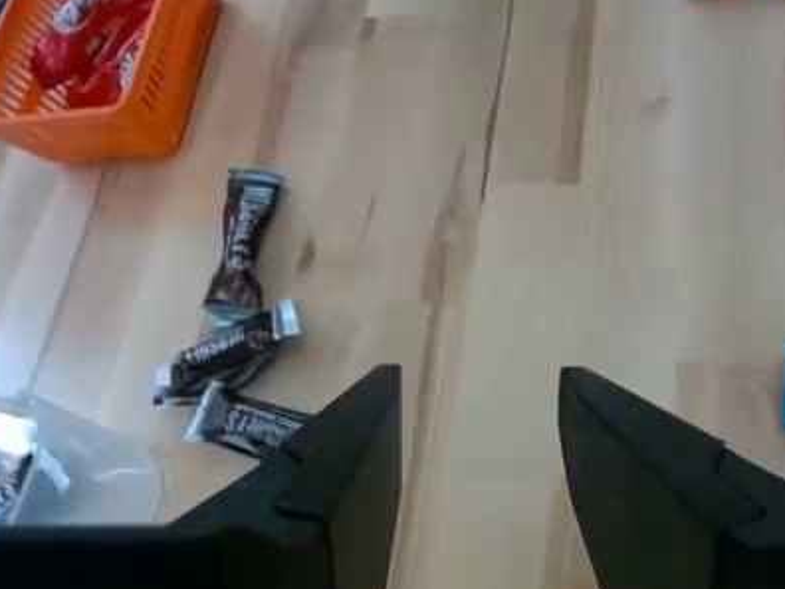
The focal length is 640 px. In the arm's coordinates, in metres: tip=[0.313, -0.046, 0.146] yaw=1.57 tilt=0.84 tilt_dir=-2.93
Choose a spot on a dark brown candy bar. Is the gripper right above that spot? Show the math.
Dark brown candy bar: at (234, 294)
Spot straight below the gripper: (544, 512)
Error right in the picture ≈ -0.135 m
Error up in the picture ≈ 0.100 m
Picture right, in the arm's axes = (cos(yaw), sin(yaw)) = (cos(1.57), sin(1.57)) = (0.001, 1.000)
Picture up, in the arm's axes = (-sin(yaw), cos(yaw)) = (-1.000, 0.001)
Move = error right × picture right + error up × picture up = -0.135 × (0.001, 1.000) + 0.100 × (-1.000, 0.001) = (-0.100, -0.135) m
Target = tip + move = (0.313, -0.046) + (-0.100, -0.135) = (0.213, -0.181) m
Distance to move = √((-0.100)² + (-0.135)²) = 0.168 m
Lined up (within 0.02 m)? 0.168 ≥ 0.02, so no
